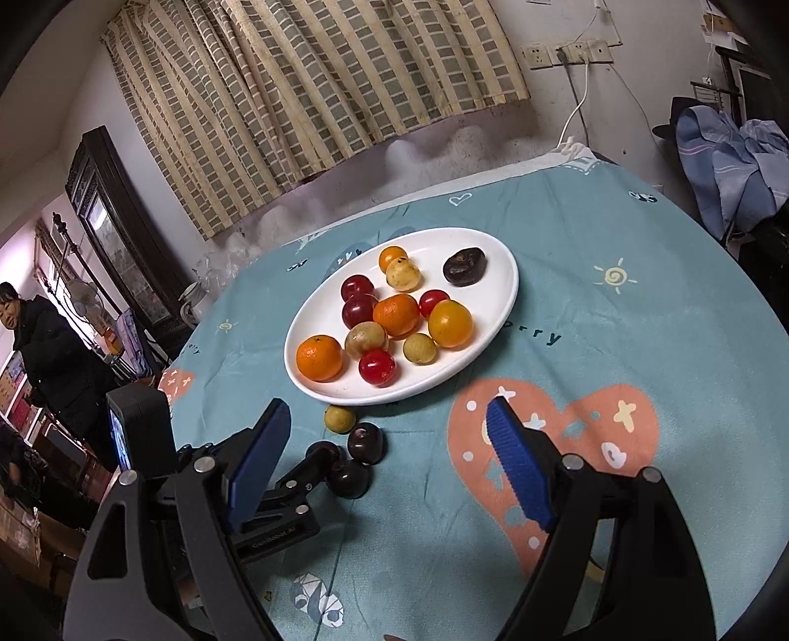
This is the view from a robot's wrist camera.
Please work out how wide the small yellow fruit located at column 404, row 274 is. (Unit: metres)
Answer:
0.04 m
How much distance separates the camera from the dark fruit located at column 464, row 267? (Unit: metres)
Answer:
0.30 m
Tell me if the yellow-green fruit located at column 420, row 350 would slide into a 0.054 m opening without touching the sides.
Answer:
yes
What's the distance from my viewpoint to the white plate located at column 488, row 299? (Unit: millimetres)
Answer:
279 mm
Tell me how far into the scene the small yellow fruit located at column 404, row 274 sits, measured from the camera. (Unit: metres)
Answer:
0.33 m
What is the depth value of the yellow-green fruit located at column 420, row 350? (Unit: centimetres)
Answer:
25 cm
